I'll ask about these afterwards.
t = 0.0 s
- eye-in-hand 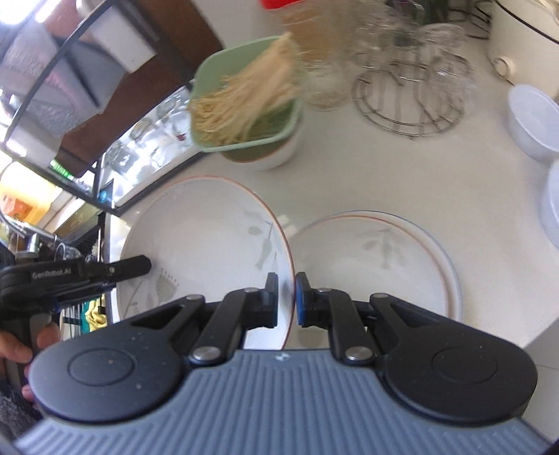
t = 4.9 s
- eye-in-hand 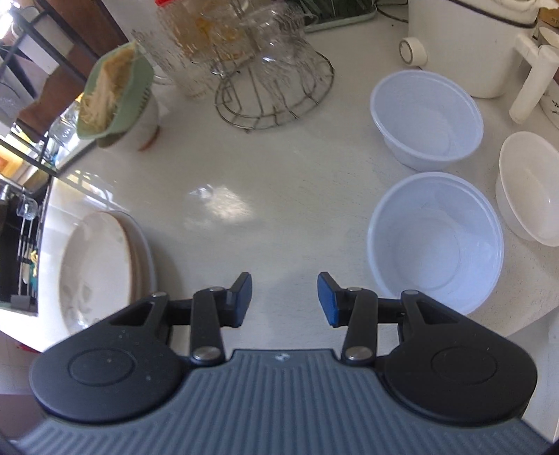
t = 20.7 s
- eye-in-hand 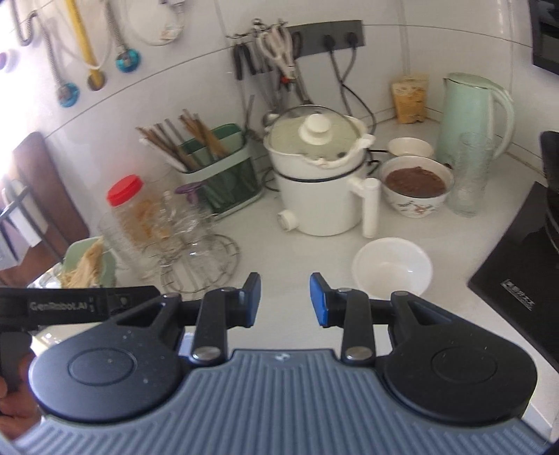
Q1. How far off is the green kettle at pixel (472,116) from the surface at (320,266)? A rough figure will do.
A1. 46 cm

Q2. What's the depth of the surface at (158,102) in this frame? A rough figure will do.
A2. 49 cm

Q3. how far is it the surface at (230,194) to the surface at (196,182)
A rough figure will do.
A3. 10 cm

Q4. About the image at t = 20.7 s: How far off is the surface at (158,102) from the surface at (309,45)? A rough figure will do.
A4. 40 cm

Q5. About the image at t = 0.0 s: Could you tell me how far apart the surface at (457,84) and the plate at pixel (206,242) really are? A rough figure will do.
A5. 31 cm

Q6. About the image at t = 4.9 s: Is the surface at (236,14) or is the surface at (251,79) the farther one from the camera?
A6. The surface at (251,79)

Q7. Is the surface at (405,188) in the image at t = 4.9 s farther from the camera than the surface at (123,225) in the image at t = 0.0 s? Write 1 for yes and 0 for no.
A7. 0

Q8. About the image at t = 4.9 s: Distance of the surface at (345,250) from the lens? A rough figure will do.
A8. 23 cm

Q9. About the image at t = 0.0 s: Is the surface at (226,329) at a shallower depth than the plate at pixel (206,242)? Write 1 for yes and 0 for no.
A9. 1

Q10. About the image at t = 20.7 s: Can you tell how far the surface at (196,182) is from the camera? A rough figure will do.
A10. 50 cm

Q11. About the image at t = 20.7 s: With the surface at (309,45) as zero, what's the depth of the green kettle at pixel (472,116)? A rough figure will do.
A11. -15 cm

